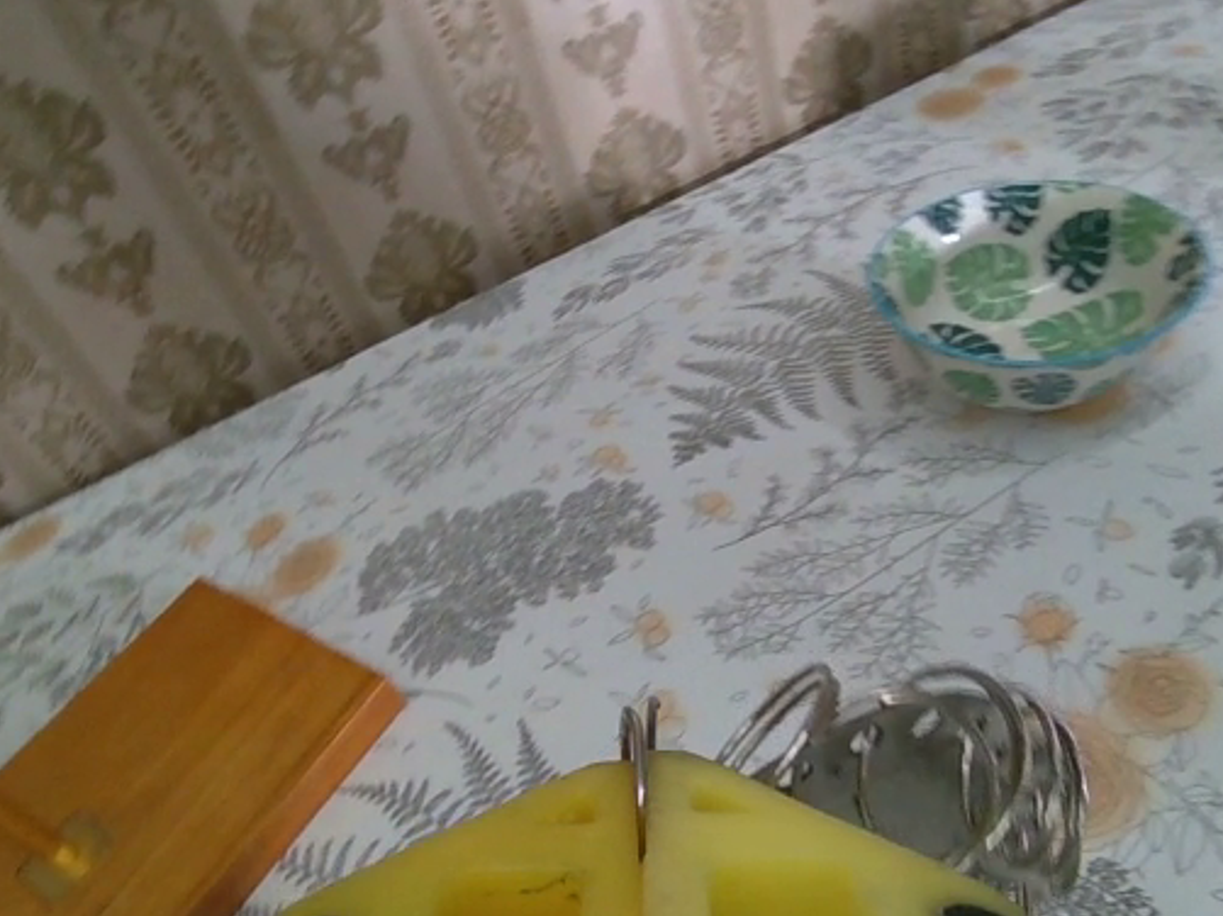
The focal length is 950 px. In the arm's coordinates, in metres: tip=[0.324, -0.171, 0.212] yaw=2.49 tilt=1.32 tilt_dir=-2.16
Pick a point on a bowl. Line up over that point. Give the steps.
Bowl: at (1034, 288)
Going straight down, the gripper lands: below the image
Error right in the image ≈ 0.141 m
Error up in the image ≈ 0.314 m
Image right, in the arm's axes = (cos(yaw), sin(yaw)) = (cos(2.49), sin(2.49)) = (-0.795, 0.606)
Image up, in the arm's axes = (-sin(yaw), cos(yaw)) = (-0.606, -0.795)
Move = error right × image right + error up × image up = 0.141 × (-0.795, 0.606) + 0.314 × (-0.606, -0.795) = (-0.302, -0.164) m
Target = tip + move = (0.324, -0.171) + (-0.302, -0.164) = (0.022, -0.335) m
Distance to move = √((-0.302)² + (-0.164)²) = 0.344 m
Lined up before the move (within 0.02 m)? 0.344 ≥ 0.02, so no
